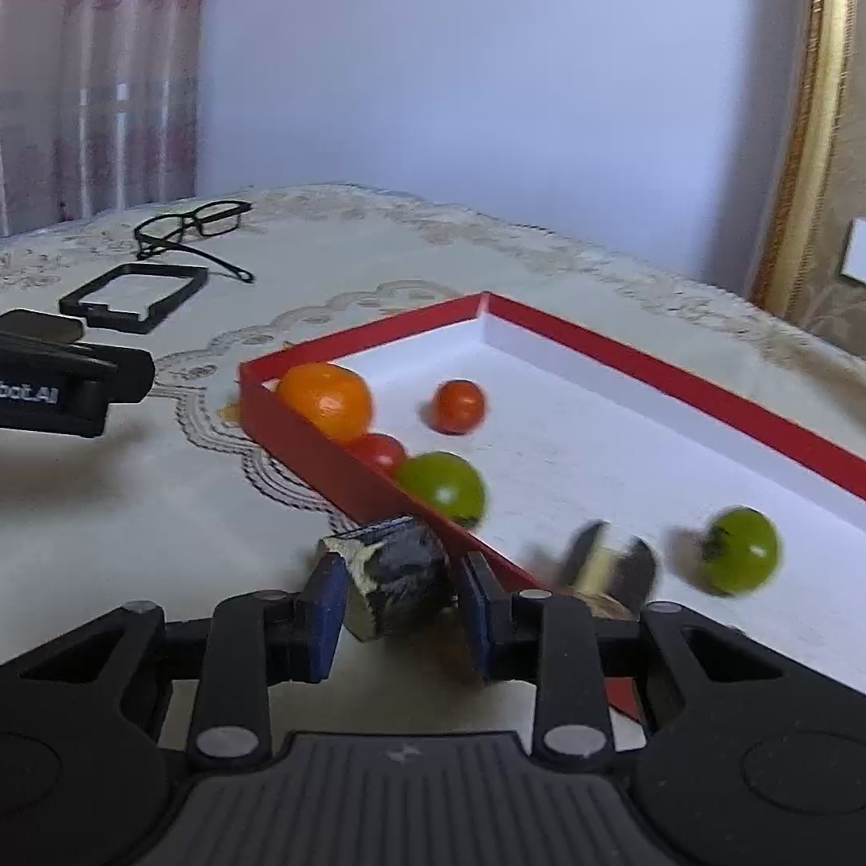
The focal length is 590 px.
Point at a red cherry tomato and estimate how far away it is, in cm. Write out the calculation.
Position in the image: (459, 403)
Edge pixels: (458, 379), (458, 434)
Size in the image = 434 − 379 = 55 px
Real size ≈ 2.6 cm
Depth = focal length × real size / size in the image = 590 × 2.6 / 55 = 27.9 cm
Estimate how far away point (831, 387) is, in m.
0.420
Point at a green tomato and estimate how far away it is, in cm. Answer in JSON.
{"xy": [741, 550], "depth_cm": 19.2}
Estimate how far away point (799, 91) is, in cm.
61.3
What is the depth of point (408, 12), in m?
0.923
